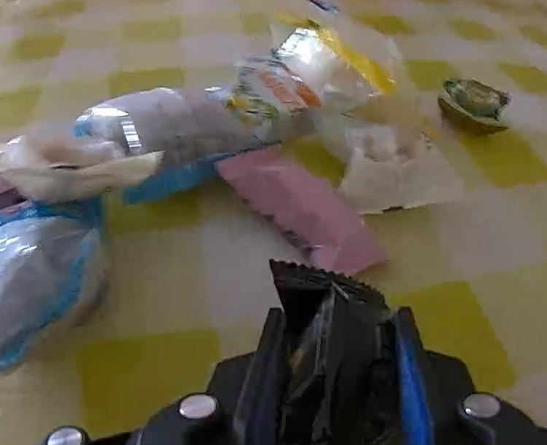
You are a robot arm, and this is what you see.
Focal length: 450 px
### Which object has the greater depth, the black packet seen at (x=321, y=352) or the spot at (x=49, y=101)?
It would be the spot at (x=49, y=101).

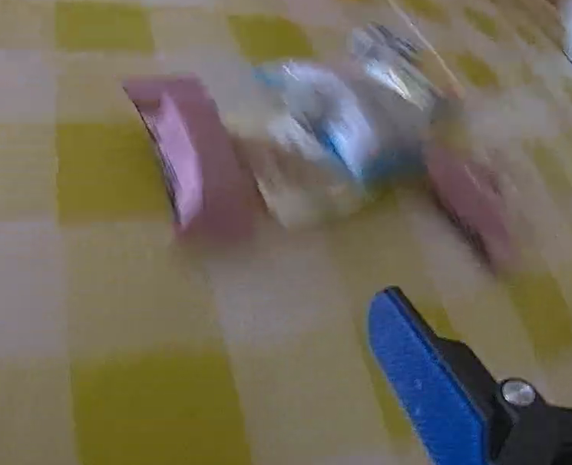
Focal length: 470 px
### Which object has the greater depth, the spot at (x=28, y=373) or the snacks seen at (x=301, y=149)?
It would be the snacks seen at (x=301, y=149).

